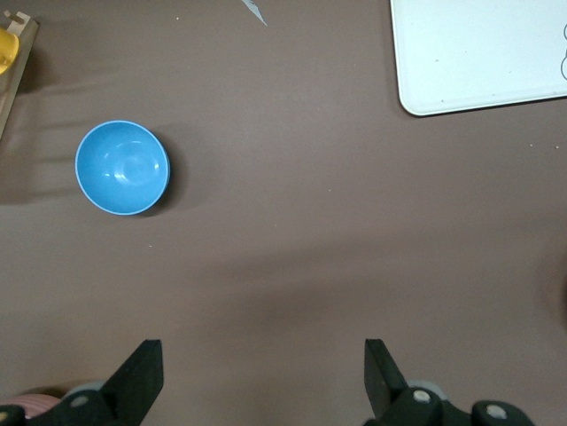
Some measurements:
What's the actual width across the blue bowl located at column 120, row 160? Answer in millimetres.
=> 128 mm
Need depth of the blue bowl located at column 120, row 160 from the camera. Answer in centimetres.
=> 52.2 cm
